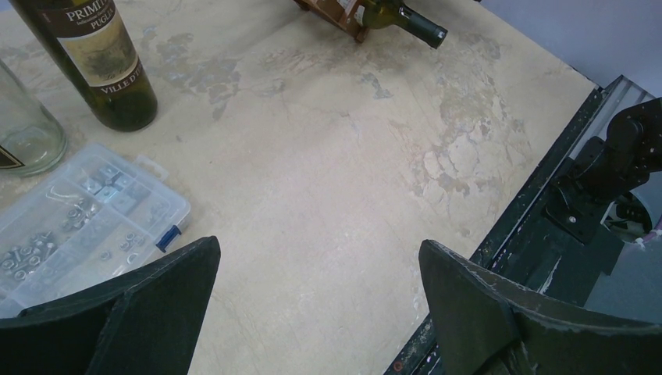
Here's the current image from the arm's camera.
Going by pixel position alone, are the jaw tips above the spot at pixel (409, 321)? Yes.
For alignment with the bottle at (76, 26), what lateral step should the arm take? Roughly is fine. Left by 219 millimeters.
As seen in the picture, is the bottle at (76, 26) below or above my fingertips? Above.
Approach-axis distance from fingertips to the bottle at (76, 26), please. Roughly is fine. 218 millimeters.
